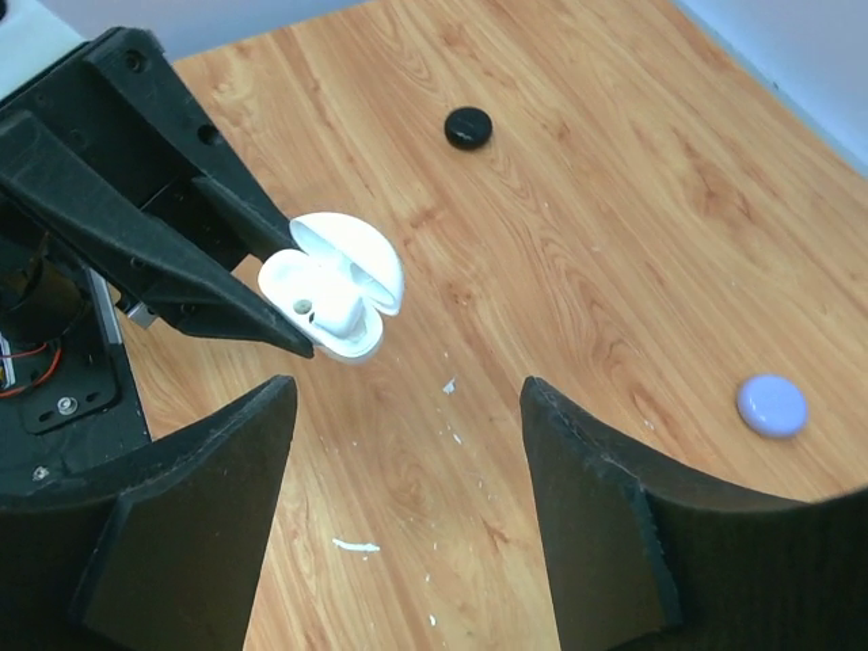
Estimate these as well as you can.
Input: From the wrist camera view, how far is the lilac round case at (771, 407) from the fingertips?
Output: The distance separating the lilac round case from the fingertips is 373 mm.
